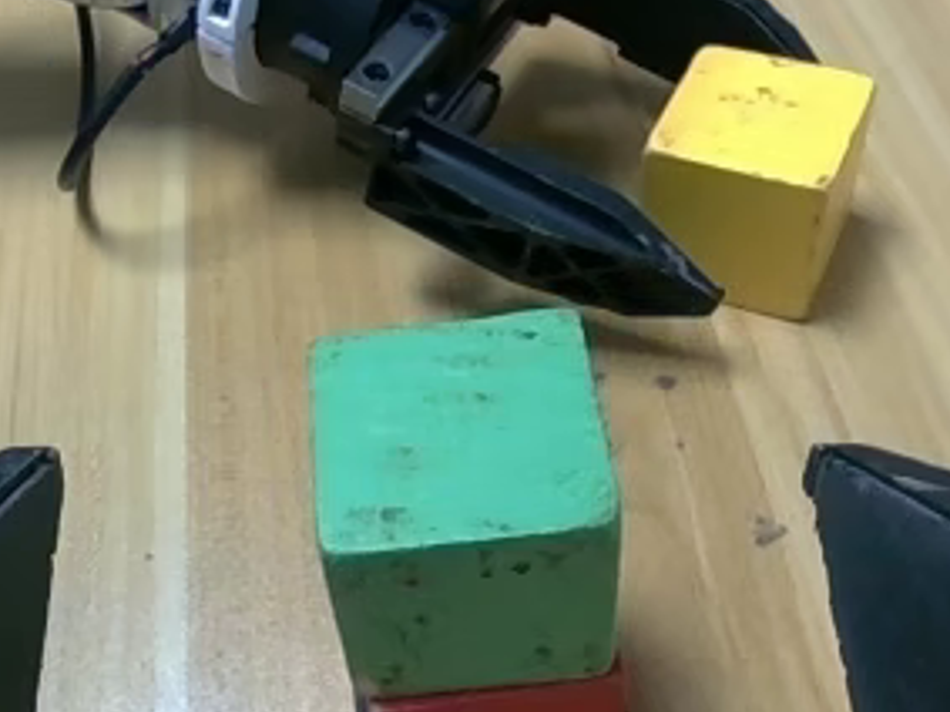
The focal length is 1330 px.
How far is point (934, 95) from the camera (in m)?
0.331
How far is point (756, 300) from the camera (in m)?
0.289
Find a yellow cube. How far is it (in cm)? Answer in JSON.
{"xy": [753, 159], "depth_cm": 26.8}
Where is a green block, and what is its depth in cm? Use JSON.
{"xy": [468, 495], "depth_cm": 17.2}
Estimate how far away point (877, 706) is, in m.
0.108
